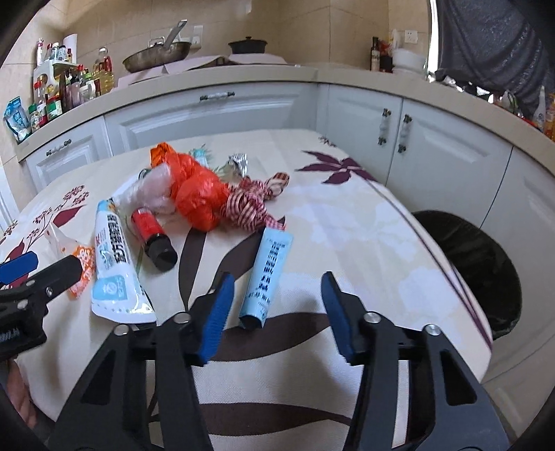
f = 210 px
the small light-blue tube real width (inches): 0.7
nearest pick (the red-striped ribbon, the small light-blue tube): small light-blue tube
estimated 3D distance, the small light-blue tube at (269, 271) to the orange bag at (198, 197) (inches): 3.1
